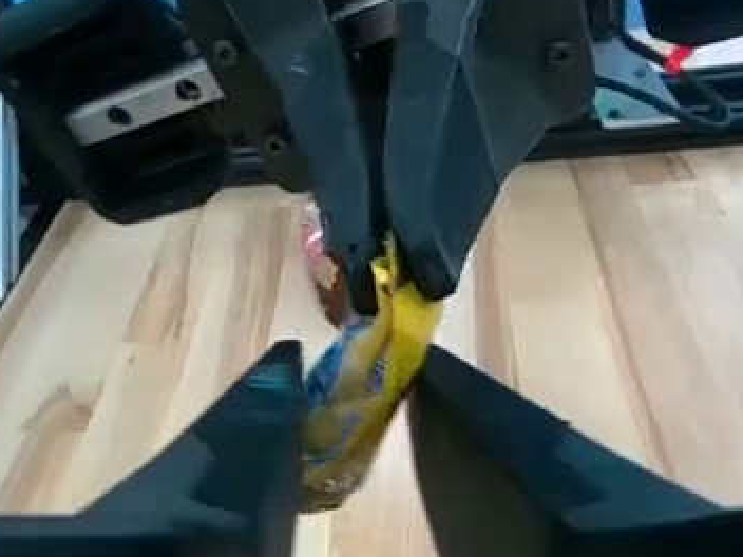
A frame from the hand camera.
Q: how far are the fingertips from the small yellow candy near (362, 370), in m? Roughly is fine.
Close to 0.02 meters.
